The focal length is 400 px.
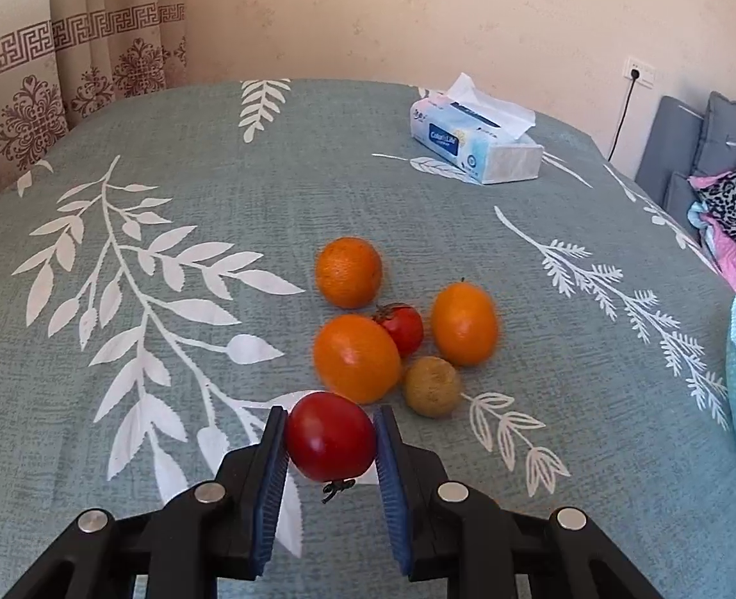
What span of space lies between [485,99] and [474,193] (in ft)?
0.461

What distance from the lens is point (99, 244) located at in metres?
0.230

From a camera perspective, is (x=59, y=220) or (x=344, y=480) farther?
(x=59, y=220)

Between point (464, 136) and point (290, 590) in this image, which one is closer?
point (290, 590)

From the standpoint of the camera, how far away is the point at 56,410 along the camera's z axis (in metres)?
0.145

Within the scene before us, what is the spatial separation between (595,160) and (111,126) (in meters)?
0.651

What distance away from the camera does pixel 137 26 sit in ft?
1.668

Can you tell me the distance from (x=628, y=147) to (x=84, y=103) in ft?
5.634

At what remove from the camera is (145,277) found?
219 mm

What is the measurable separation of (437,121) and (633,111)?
1356 mm

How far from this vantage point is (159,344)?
186 millimetres

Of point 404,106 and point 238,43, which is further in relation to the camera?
point 238,43

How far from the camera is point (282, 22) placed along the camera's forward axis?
86.3cm

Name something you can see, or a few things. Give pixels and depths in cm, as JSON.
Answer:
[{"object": "bench", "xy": [79, 471], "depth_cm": 12.8}, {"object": "red tomato", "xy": [330, 436], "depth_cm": 10.3}, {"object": "small tomato", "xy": [401, 328], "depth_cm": 19.0}]

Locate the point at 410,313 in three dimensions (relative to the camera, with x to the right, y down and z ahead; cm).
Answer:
(2.1, 0.7, 19.4)

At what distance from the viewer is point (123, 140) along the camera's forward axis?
0.354 metres

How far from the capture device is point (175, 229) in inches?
9.94

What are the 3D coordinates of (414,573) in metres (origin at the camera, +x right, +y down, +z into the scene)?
(0.011, 0.053, 0.064)
